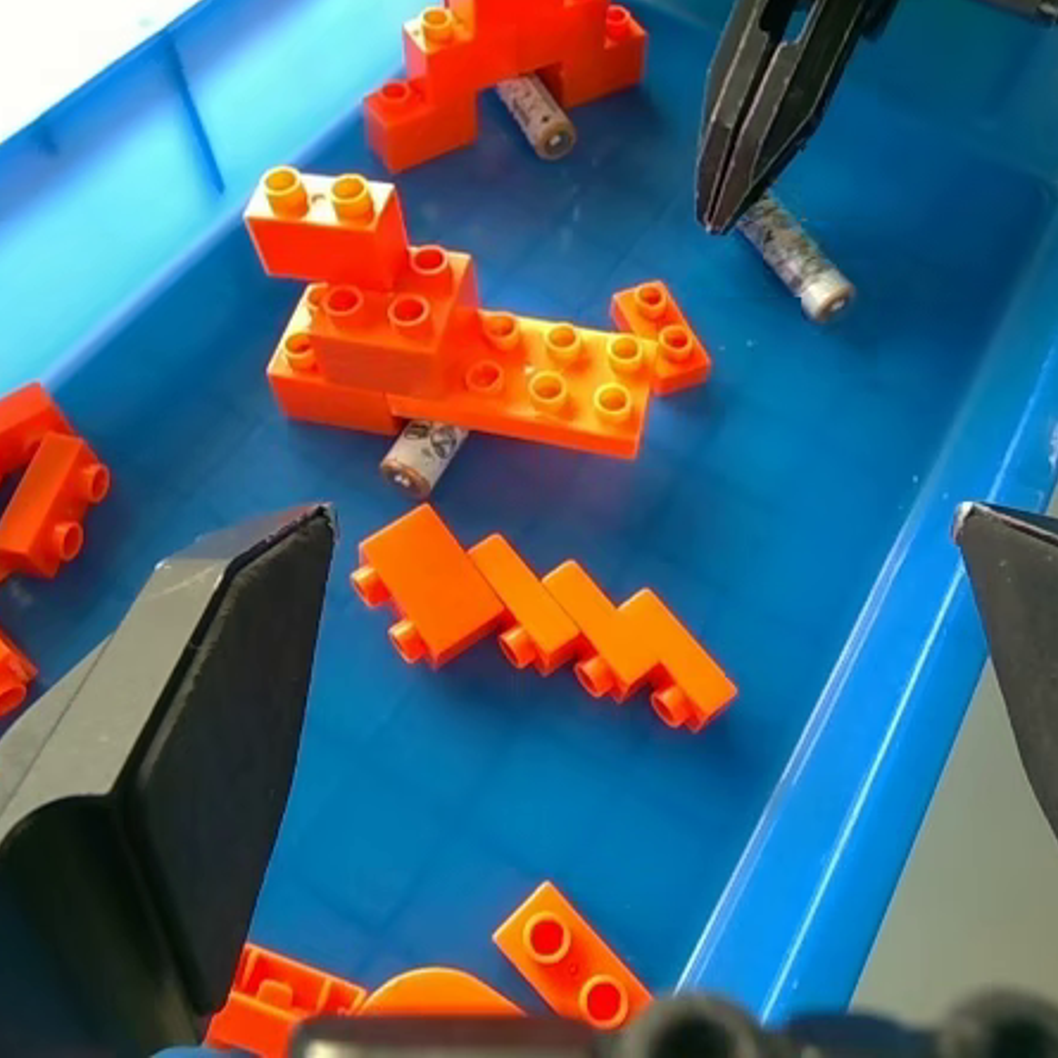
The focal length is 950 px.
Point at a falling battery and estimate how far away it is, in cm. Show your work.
Position in the image: (538, 117)
Edge pixels: (514, 78), (565, 155)
Size in pixels = √((565 − 514)² + (155 − 78)²) = 92 px
Actual size ≈ 2.7 cm
Distance = focal length × actual size / size in pixels = 950 × 2.7 / 92 = 27.9 cm
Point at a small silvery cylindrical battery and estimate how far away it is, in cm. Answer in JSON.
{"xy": [771, 227], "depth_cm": 24.6}
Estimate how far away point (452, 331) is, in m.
0.201
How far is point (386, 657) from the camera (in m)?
0.198
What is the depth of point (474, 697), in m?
0.195
